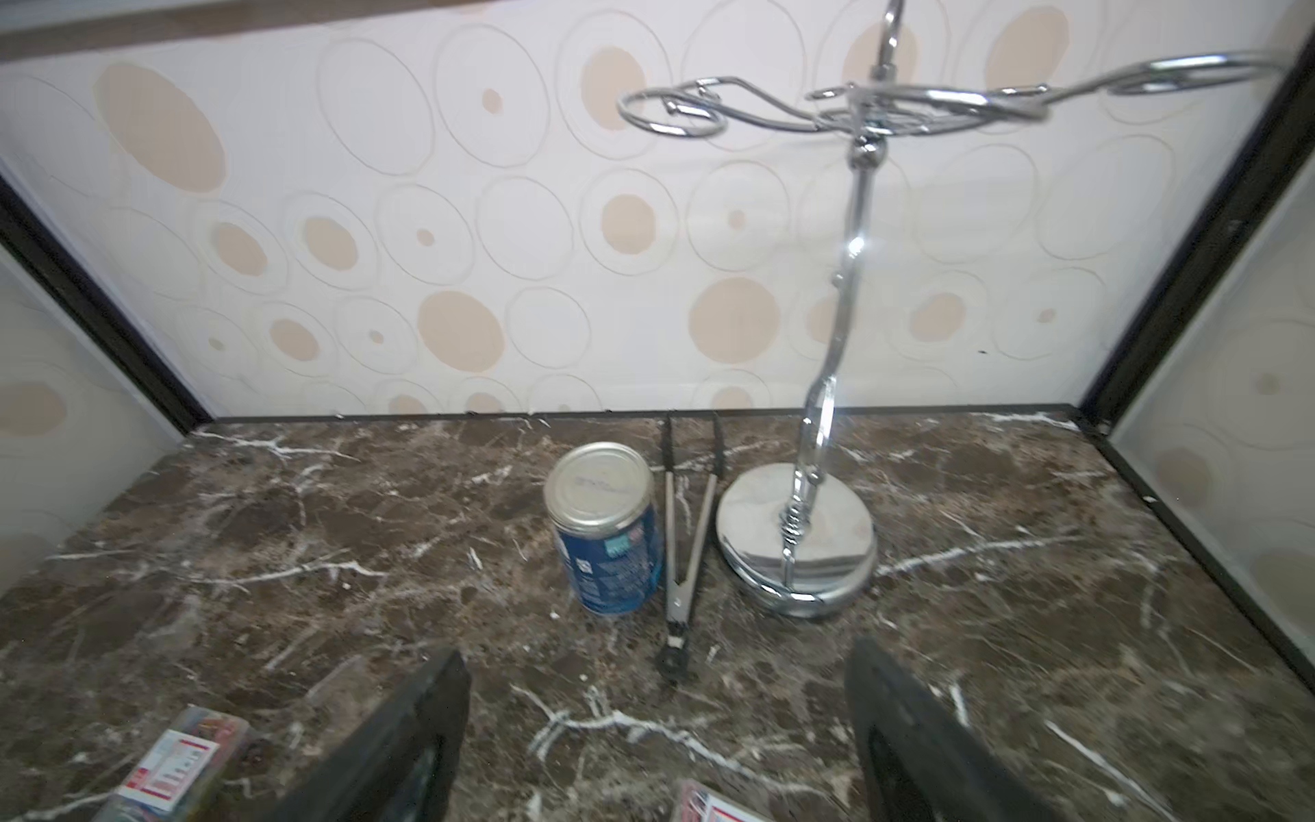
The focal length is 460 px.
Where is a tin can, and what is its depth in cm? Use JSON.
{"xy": [600, 481], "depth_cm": 35.2}
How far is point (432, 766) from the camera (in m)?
0.08
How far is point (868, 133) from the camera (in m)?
0.22
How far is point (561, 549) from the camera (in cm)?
35.0
